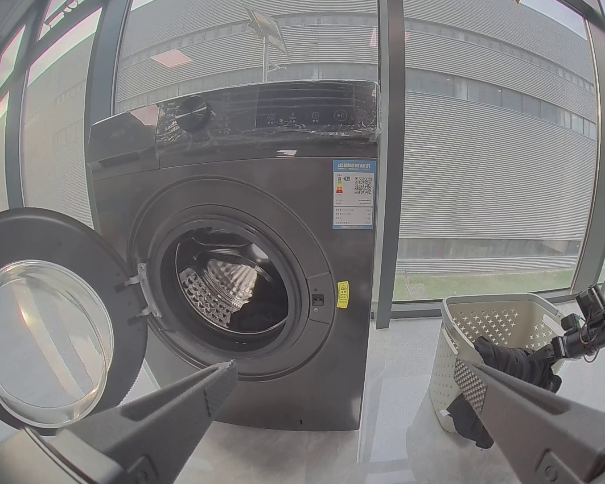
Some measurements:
In this image, which is closer: point [494, 295] or point [223, 182]?
=> Point [223, 182].
For this image, determine the depth of point [424, 119].
=> 0.828 metres.
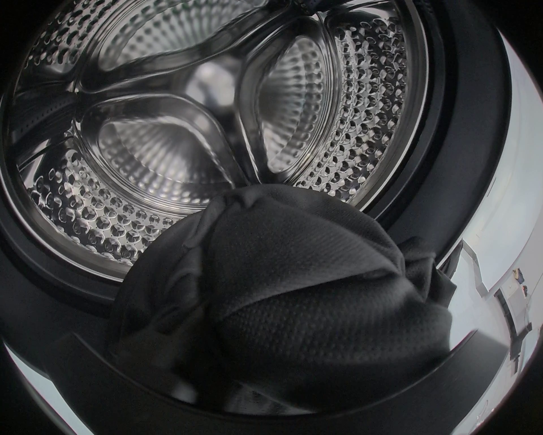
For this image, determine the depth of point [188, 96].
=> 0.169 metres.
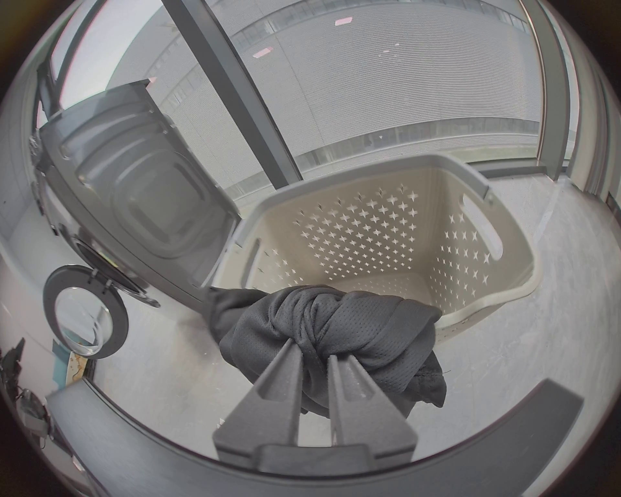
For this image, determine the depth of point [444, 147].
=> 0.550 metres.
